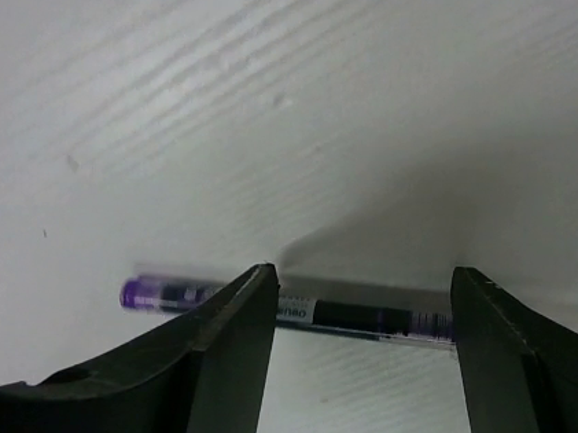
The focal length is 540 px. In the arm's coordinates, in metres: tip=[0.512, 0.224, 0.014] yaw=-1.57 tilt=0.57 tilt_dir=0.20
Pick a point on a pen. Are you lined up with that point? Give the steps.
Pen: at (144, 293)
Going straight down, the gripper lands at: (363, 273)
Offset right in the picture ~ -0.066 m
Offset up in the picture ~ -0.010 m
Picture right, in the arm's axes = (cos(yaw), sin(yaw)) = (cos(-1.57), sin(-1.57)) = (0.001, -1.000)
Picture up, in the arm's axes = (-sin(yaw), cos(yaw)) = (1.000, 0.001)
Move = offset right * picture right + offset up * picture up = -0.066 * (0.001, -1.000) + (-0.010) * (1.000, 0.001) = (-0.010, 0.066) m
New position = tip + move = (0.512, 0.224) + (-0.010, 0.066) = (0.502, 0.290) m
Length of the move = sqrt((-0.010)**2 + 0.066**2) = 0.067 m
Lined up (within 0.02 m)? 0.067 >= 0.02, so no
